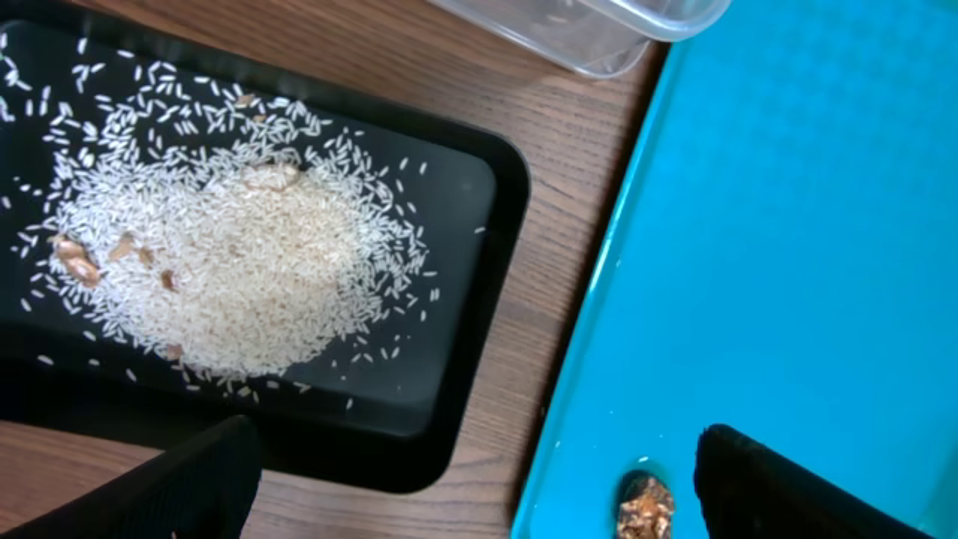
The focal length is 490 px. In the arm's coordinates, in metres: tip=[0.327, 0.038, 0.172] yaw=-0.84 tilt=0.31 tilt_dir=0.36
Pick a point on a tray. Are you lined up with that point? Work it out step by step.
Tray: at (364, 431)
Going straight down, the gripper lands at: (442, 279)
Error right in the picture ≈ -0.045 m
Error up in the picture ≈ -0.089 m
Picture right, in the arm's axes = (cos(yaw), sin(yaw)) = (cos(-0.84), sin(-0.84)) = (0.667, -0.745)
Picture up, in the arm's axes = (-sin(yaw), cos(yaw)) = (0.745, 0.667)
Move = error right × picture right + error up × picture up = -0.045 × (0.667, -0.745) + (-0.089) × (0.745, 0.667) = (-0.096, -0.026) m
Target = tip + move = (0.327, 0.038) + (-0.096, -0.026) = (0.231, 0.012) m
Distance to move = √((-0.096)² + (-0.026)²) = 0.099 m
Lined up (within 0.02 m)? 0.099 ≥ 0.02, so no
